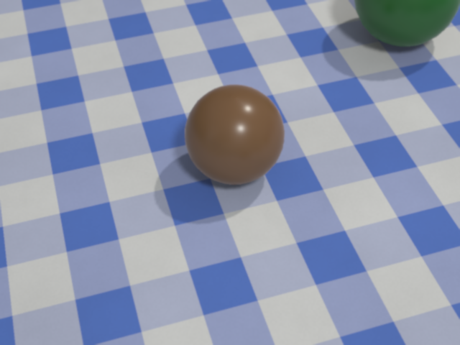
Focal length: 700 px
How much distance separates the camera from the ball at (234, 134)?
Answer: The distance between the lens and the ball at (234, 134) is 0.261 m.
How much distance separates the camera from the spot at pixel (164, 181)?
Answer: The distance between the lens and the spot at pixel (164, 181) is 0.291 m.
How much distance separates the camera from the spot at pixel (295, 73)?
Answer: The distance between the lens and the spot at pixel (295, 73) is 0.338 m.
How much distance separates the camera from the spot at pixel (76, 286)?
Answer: The distance between the lens and the spot at pixel (76, 286) is 0.257 m.
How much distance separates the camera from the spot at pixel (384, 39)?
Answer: The distance between the lens and the spot at pixel (384, 39) is 0.338 m.
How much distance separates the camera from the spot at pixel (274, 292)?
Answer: The distance between the lens and the spot at pixel (274, 292) is 0.254 m.
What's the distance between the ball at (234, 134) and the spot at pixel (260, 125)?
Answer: The 3D distance between the ball at (234, 134) and the spot at pixel (260, 125) comes to 0.011 m.
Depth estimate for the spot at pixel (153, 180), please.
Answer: Seen from the camera, the spot at pixel (153, 180) lies at a depth of 0.292 m.
